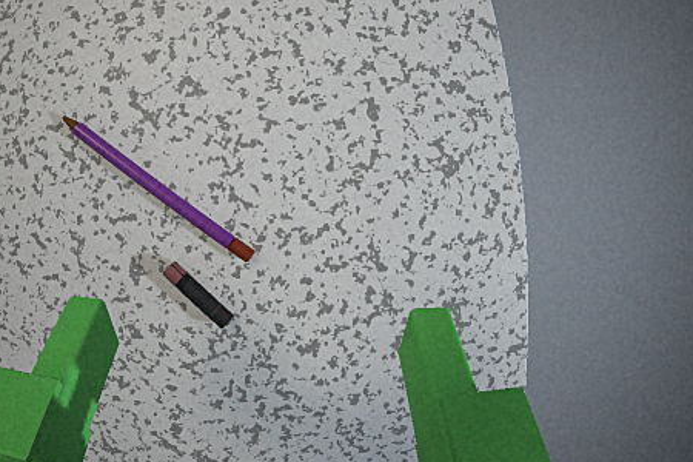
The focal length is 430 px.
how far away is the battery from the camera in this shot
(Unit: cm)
22.3 cm

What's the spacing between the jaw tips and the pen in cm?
11.5 cm

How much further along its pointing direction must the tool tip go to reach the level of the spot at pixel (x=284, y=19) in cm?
14.8 cm

